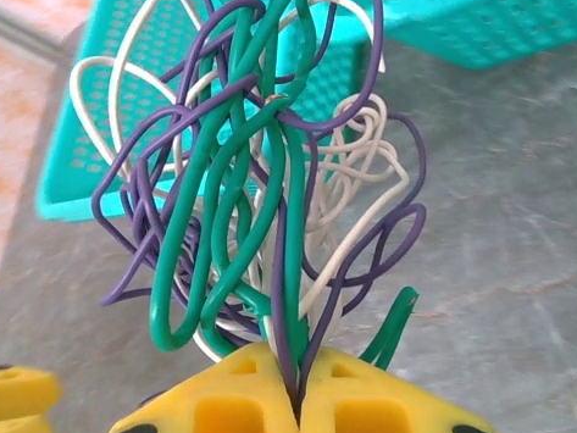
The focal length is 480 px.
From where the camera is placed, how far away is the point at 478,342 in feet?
0.756

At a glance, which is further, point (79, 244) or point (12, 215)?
point (12, 215)

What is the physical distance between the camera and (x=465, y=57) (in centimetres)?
24.6

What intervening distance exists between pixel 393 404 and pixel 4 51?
0.919 metres

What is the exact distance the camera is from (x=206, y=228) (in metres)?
0.091

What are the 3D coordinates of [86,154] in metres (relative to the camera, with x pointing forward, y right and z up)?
(0.400, -0.169, 0.052)

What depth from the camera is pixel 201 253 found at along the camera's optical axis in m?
0.092

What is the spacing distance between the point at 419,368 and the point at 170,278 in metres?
0.197

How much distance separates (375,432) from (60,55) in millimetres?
888

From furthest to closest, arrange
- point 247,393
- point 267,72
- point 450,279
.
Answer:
point 450,279
point 267,72
point 247,393

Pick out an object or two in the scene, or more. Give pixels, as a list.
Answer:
- cables (261, 148)

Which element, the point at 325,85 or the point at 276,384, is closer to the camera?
the point at 276,384

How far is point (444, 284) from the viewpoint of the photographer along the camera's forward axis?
250mm

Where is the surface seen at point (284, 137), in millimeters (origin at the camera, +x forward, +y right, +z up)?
(92, -1, 15)

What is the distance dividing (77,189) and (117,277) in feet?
0.379

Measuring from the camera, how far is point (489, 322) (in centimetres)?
22.9

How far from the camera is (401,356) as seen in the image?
255mm

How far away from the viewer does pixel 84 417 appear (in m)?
0.443
